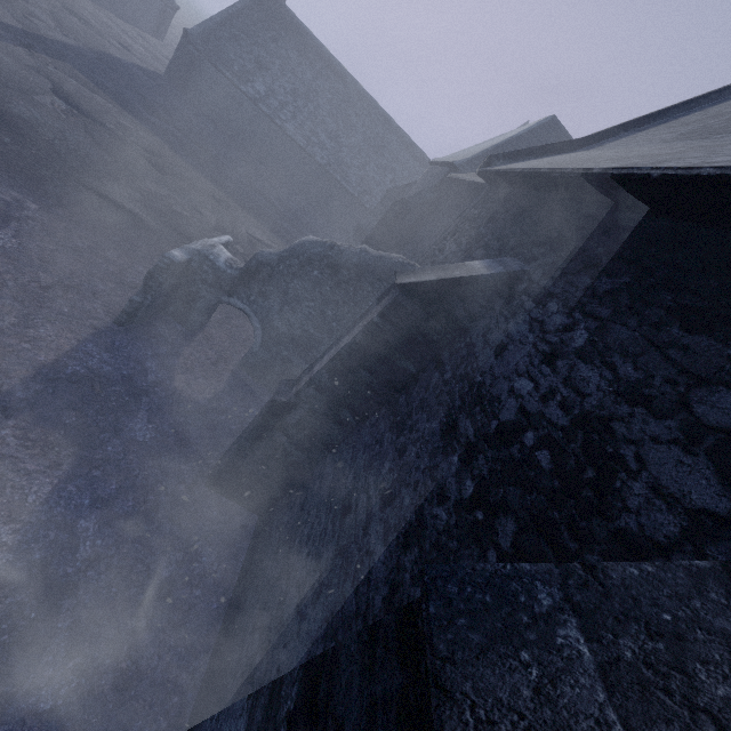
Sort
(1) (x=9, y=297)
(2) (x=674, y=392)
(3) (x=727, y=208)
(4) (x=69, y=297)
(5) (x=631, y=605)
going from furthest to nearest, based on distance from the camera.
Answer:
(4) (x=69, y=297)
(1) (x=9, y=297)
(3) (x=727, y=208)
(2) (x=674, y=392)
(5) (x=631, y=605)

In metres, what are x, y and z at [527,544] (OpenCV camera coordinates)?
(0.99, 1.10, 2.25)

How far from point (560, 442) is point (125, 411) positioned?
21.6 feet

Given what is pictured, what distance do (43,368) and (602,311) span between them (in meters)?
7.58

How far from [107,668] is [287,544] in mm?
2195

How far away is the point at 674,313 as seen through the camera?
7.95 ft

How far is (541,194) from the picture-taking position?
5383 mm

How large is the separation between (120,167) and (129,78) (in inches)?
490

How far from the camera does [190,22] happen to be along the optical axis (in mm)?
74062

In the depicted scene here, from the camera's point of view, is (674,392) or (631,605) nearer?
(631,605)

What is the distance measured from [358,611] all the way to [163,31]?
160 feet

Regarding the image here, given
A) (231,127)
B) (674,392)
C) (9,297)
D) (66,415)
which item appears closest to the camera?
(674,392)

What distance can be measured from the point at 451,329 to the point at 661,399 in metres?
2.70

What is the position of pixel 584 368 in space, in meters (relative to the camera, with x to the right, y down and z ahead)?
(1.64, 0.02, 2.74)

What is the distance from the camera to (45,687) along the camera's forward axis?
3.63 metres

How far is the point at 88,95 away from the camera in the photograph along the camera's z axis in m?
14.3

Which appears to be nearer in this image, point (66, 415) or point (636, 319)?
point (636, 319)

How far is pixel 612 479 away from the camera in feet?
6.83

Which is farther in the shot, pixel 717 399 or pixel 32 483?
pixel 32 483

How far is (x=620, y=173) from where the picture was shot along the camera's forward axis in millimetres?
3145

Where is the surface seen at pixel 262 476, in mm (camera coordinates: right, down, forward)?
(-1734, 1869, 6133)

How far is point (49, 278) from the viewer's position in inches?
278

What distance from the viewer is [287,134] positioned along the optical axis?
2681cm
